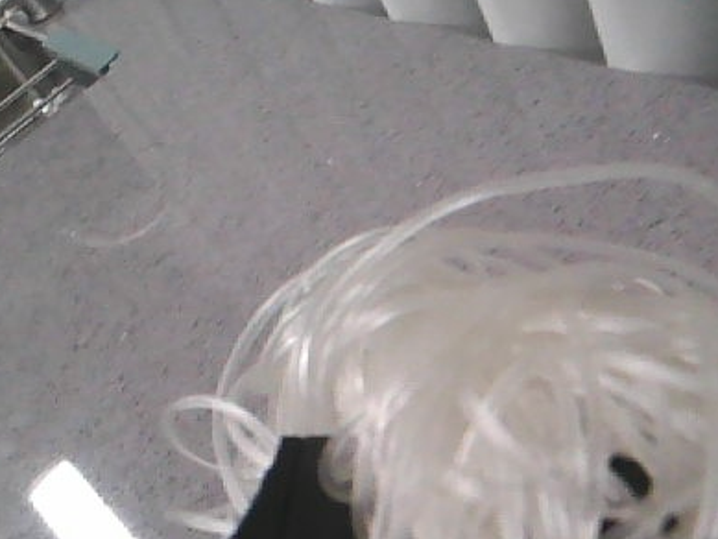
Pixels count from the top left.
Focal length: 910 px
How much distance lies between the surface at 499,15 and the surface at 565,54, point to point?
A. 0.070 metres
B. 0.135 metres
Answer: A
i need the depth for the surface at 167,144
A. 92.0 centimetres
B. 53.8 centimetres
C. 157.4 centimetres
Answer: A
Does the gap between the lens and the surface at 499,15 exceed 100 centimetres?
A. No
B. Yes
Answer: A
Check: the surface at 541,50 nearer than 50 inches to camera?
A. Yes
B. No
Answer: A
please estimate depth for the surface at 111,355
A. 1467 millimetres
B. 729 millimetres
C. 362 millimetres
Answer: B
